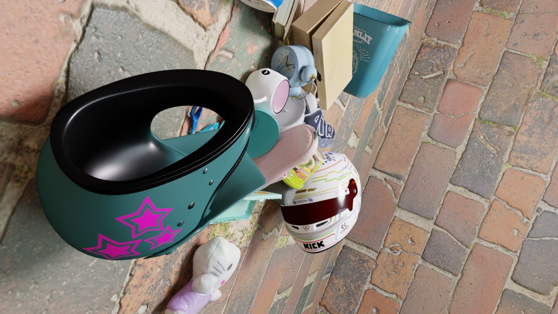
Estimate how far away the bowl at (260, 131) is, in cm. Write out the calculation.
Edges: (263, 111), (252, 158)
True size parallel to the image plane: about 9.7 cm
Apparent size = sqrt((263 - 252)^2 + (158 - 111)^2) = 48 px
Focal length: about 400 px
Distance = focal length * true size / apparent size = 400 * 9.7 / 48 = 80.8 cm
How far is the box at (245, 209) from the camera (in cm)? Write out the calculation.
Edges: (209, 223), (281, 195)
True size parallel to the image plane: about 16.4 cm
Apparent size = sqrt((281 - 209)^2 + (223 - 195)^2) = 77 px
Distance = focal length * true size / apparent size = 400 * 16.4 / 77 = 85.2 cm
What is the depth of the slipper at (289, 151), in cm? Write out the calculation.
Edges: (259, 170), (315, 131)
True size parallel to the image plane: about 14.2 cm
Apparent size = sqrt((315 - 259)^2 + (170 - 131)^2) = 68 px
Distance = focal length * true size / apparent size = 400 * 14.2 / 68 = 83.5 cm
